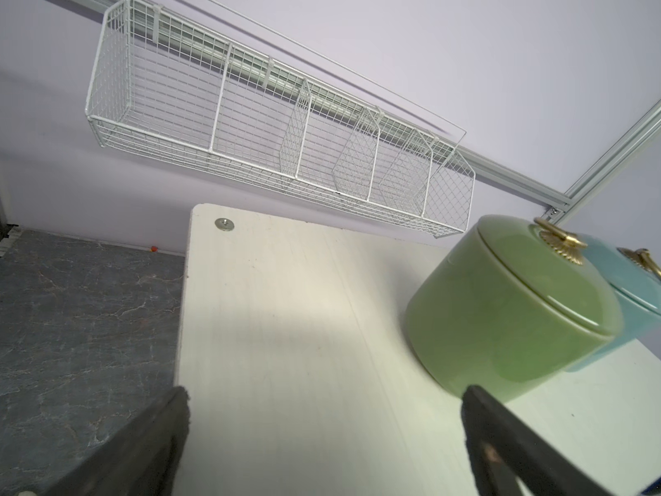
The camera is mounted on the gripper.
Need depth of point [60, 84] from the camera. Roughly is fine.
That's 37 cm.
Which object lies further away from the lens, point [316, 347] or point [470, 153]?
Probably point [470, 153].
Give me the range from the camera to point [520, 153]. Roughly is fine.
It's roughly 63 cm from the lens.
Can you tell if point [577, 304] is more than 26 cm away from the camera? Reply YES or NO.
NO
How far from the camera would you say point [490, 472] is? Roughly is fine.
Close to 8 cm.
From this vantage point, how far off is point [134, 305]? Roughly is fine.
Roughly 46 cm.
